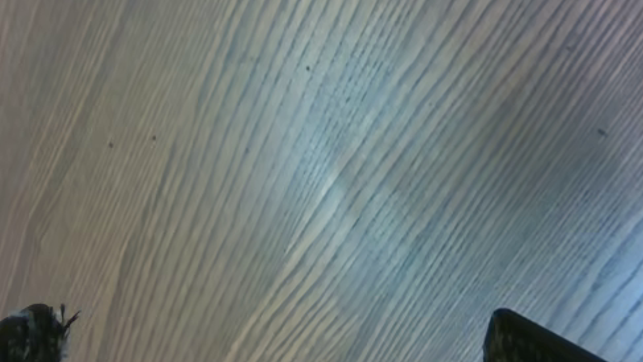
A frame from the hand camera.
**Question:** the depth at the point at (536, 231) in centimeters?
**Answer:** 27.9 cm

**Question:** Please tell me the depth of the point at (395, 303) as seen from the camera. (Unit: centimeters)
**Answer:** 30.5 cm

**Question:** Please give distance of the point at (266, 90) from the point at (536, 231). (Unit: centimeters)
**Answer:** 19.9 cm

